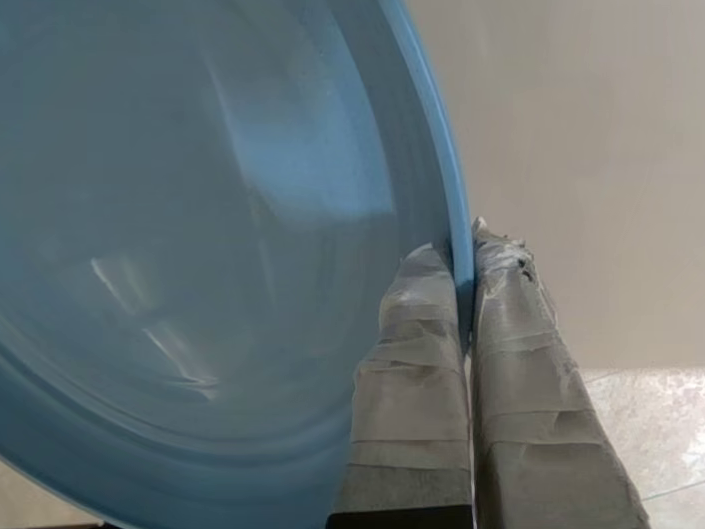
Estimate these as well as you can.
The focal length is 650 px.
> What's the camera's distance to the plate near column 98, row 227 (meters)? Just the number.
0.20
> Give me the direct distance from the plate near column 98, row 227 to the point at column 51, row 294. Report lengths in meters. Just the number.
0.03
> Give the depth of the point at column 16, row 131 relative to the camera. Report lengths in meters. Just the number.
0.19
> distance from camera to the point at column 245, row 175 (meters)? Just the number.
0.18
> Check: the point at column 292, row 487 nearer than 0.08 m to camera?
No.
> What's the range from the camera to the point at column 51, row 294 (meters)? Just the number.
0.21
> Less than 0.091 m between the lens and the point at column 225, row 415?
No.
